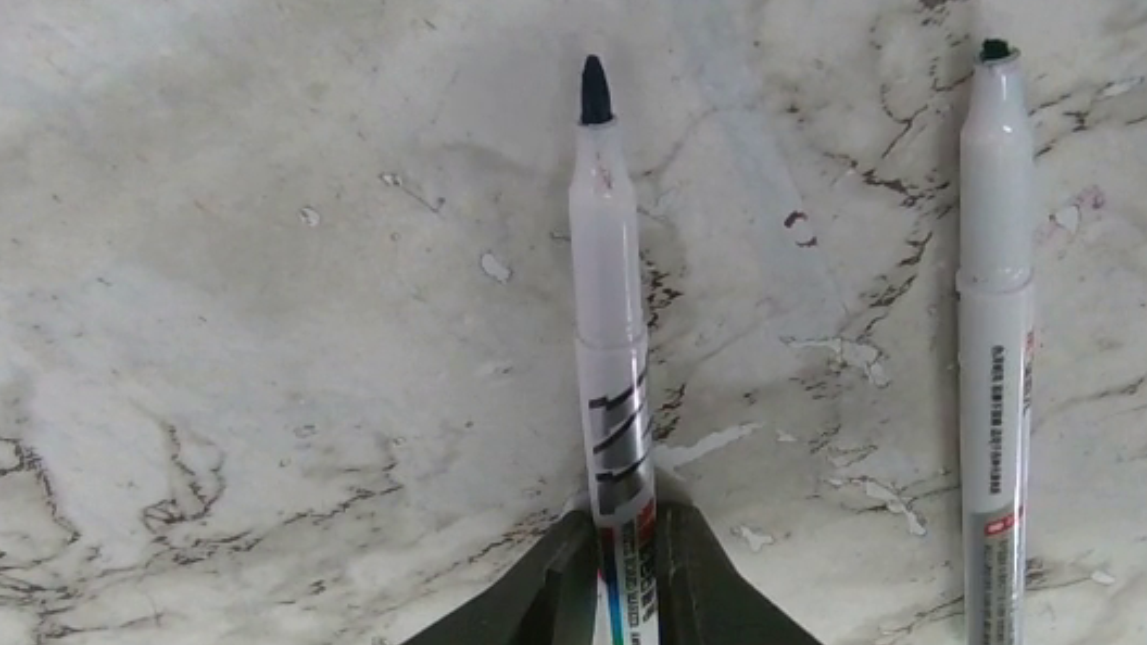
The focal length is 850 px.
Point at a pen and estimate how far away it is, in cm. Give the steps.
Position in the image: (993, 268)
Opposite edges: (959, 349), (1032, 349)
Span in pixels = 1032 - 959 = 73 px
Real span ≈ 1.0 cm
Distance from the camera = focal length · real span / span in pixels = 850 · 1.0 / 73 = 11.6 cm
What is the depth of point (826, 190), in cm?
10.7
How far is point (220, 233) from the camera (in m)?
0.107
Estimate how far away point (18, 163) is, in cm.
9.9
